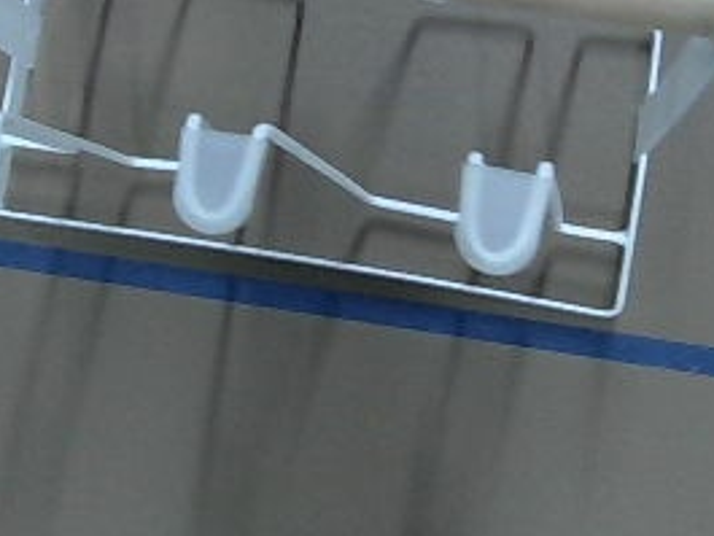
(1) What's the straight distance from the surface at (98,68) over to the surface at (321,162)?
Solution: 0.092m
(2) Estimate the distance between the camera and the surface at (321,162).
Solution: 0.446m
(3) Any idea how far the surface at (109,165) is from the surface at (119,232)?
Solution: 0.028m
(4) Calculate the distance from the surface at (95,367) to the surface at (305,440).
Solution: 0.080m
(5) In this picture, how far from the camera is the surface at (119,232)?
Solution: 0.445m
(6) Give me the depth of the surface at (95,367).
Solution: 0.452m
